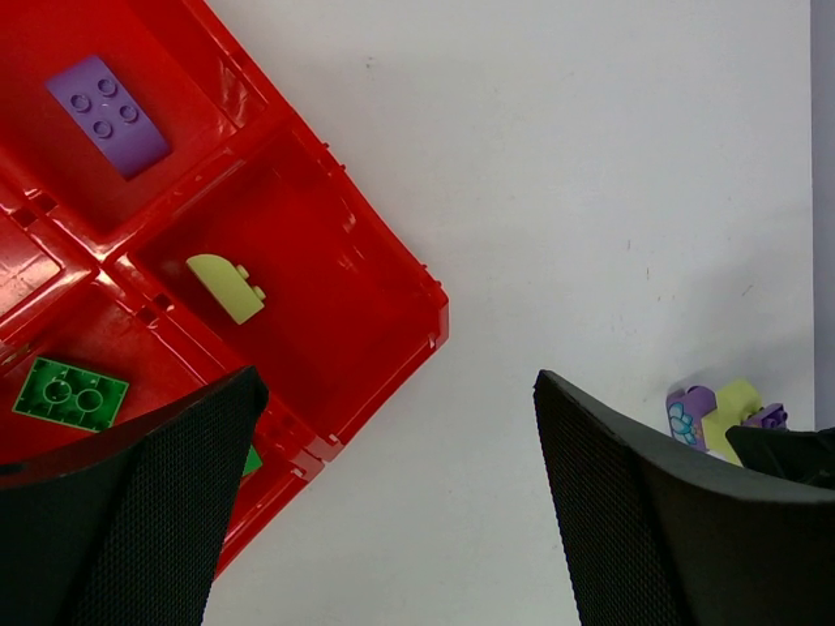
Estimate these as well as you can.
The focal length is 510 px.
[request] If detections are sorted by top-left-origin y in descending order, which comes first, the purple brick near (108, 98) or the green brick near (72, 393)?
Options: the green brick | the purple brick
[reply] the green brick
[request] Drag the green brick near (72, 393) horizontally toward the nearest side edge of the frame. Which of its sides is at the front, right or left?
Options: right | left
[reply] left
